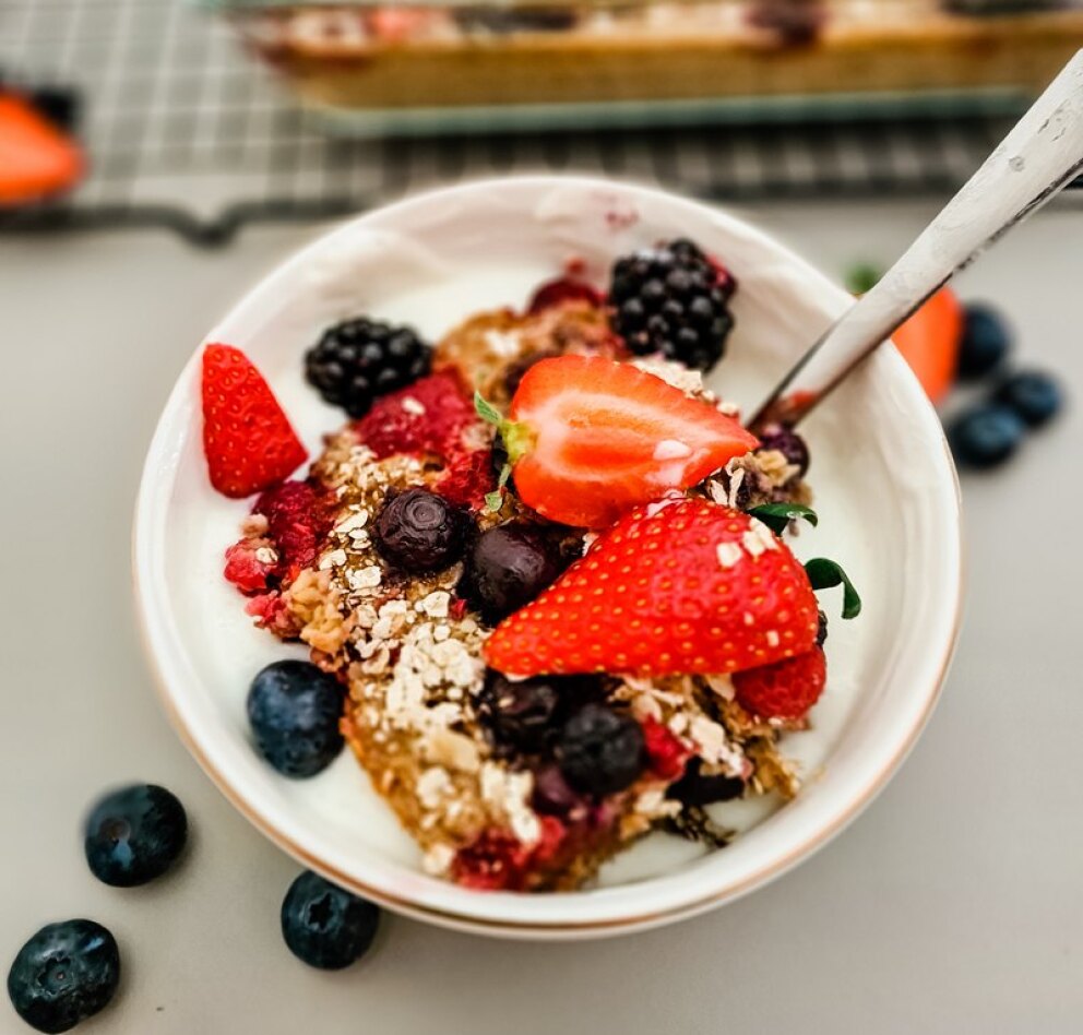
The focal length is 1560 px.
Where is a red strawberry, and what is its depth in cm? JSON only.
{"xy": [665, 602], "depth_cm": 20.6}
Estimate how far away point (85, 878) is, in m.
0.250
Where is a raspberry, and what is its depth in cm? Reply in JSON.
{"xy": [419, 419], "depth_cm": 24.0}
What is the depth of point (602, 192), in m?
0.257
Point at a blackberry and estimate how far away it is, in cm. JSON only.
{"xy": [673, 304], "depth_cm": 24.5}
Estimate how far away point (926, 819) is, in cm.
25.5
